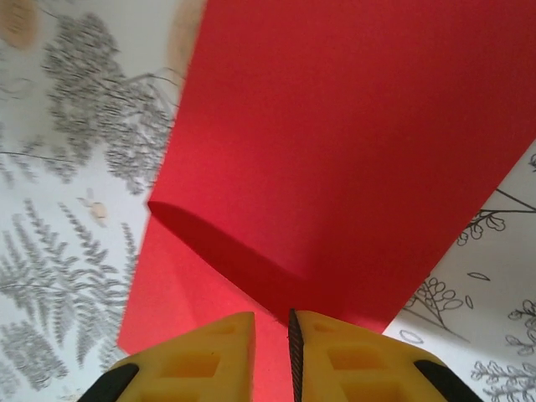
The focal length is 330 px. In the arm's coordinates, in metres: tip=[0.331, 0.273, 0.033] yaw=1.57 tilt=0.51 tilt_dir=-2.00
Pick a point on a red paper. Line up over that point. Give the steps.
Red paper: at (347, 131)
Where the gripper would land: (300, 293)
Error right in the image ≈ 0.015 m
Error up in the image ≈ 0.053 m
Image right, in the arm's axes = (cos(yaw), sin(yaw)) = (cos(1.57), sin(1.57)) = (0.001, 1.000)
Image up, in the arm's axes = (-sin(yaw), cos(yaw)) = (-1.000, 0.001)
Move = error right * image right + error up * image up = 0.015 * (0.001, 1.000) + 0.053 * (-1.000, 0.001) = (-0.053, 0.015) m
New position = tip + move = (0.331, 0.273) + (-0.053, 0.015) = (0.278, 0.288) m
Length of the move = sqrt((-0.053)^2 + 0.015^2) = 0.055 m
Lined up before the move (within 0.02 m)? 0.055 >= 0.02, so no
